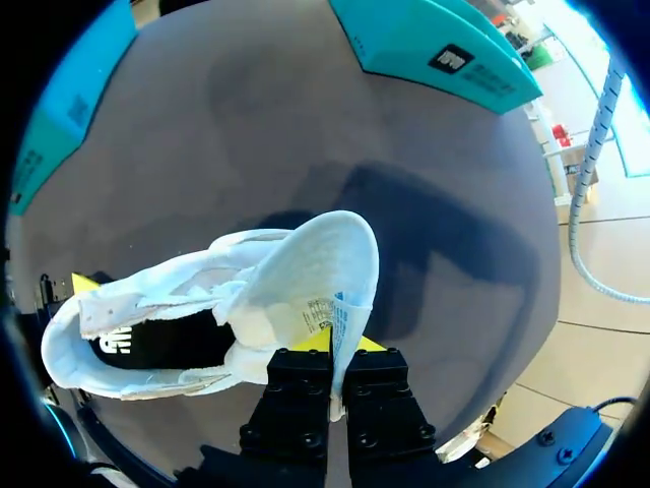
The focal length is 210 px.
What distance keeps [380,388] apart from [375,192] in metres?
0.176

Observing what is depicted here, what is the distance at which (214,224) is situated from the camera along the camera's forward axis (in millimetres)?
161

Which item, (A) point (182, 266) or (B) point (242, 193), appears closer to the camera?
(A) point (182, 266)

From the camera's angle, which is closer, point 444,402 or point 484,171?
point 444,402

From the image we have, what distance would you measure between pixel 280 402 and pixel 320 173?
0.179 m

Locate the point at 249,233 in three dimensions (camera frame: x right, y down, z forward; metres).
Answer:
(-0.071, -0.013, 0.158)

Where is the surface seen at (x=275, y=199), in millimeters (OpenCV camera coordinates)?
(-55, -43, 177)

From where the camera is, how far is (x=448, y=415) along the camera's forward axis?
0.798 ft

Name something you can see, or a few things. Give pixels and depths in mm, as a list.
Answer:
- tongue (322, 267): 114 mm

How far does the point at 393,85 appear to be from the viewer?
0.716ft

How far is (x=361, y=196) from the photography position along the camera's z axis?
20.0 cm

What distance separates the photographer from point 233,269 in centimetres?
14.5

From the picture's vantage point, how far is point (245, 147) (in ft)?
0.551

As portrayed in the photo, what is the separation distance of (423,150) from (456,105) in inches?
6.16

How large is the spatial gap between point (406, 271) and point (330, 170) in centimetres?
12.7

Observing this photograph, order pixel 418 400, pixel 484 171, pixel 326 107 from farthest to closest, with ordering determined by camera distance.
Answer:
pixel 484 171, pixel 418 400, pixel 326 107

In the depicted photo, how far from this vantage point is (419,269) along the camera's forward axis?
219 mm

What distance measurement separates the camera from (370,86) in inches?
8.18
